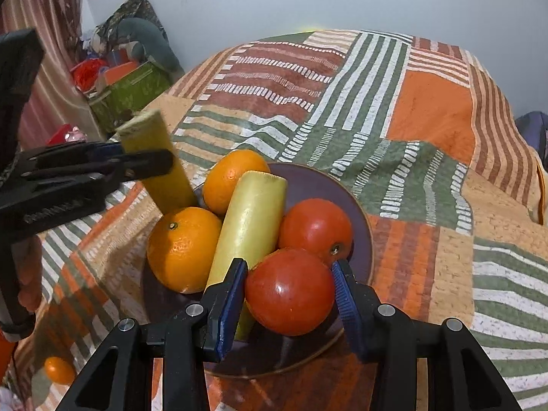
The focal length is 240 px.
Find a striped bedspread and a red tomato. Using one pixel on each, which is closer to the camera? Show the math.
Striped bedspread: at (428, 116), depth: about 24.0 cm
Red tomato: at (289, 291), depth: about 9.6 cm
Depths: 9.6 < 24.0
Closer: red tomato
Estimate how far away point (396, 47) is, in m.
0.33
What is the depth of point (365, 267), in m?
0.14
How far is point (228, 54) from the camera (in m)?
0.37
